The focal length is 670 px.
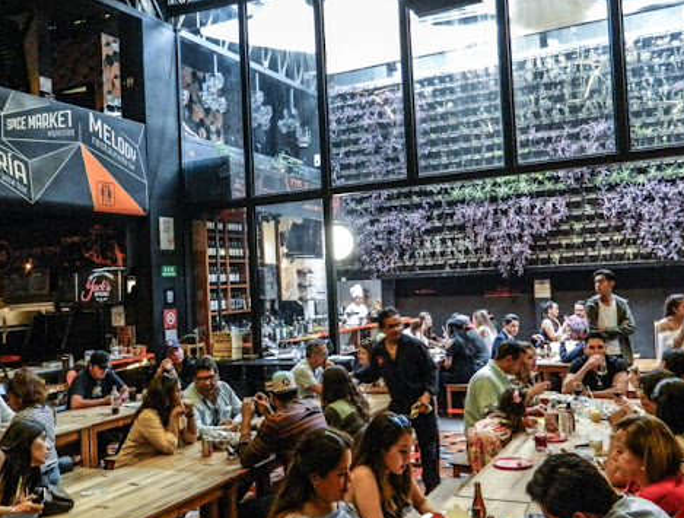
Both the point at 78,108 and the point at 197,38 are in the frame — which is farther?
the point at 197,38

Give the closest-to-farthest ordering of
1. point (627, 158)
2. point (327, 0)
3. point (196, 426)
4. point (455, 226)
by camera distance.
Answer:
1. point (196, 426)
2. point (627, 158)
3. point (327, 0)
4. point (455, 226)

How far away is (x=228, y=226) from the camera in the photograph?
10.4 m

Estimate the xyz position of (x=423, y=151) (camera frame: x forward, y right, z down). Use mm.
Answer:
(8305, 1000, -1326)

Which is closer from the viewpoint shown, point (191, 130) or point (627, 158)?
point (627, 158)

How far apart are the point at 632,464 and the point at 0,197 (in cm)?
665

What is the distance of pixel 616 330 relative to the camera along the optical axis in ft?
22.3

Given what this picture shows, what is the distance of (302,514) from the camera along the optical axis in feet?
8.29

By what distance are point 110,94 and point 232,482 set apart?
23.8 feet

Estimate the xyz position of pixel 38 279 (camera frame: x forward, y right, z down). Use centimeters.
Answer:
(1125, -512, 34)

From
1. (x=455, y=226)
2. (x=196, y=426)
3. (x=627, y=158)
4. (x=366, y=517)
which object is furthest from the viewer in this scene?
(x=455, y=226)

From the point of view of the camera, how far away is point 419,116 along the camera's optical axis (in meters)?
8.30

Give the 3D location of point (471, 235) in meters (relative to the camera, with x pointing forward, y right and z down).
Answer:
(13.36, 2.55, -0.46)

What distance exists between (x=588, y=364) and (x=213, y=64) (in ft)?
21.7

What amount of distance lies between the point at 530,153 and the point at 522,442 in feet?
13.9

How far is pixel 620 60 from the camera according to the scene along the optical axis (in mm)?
7372

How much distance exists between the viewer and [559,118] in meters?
7.65

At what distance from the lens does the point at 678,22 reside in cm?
724

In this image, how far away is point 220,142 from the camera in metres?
9.49

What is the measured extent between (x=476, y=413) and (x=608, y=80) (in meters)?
4.43

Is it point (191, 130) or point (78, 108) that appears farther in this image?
point (191, 130)

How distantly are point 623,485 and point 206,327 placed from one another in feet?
24.4

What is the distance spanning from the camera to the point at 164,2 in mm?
9498
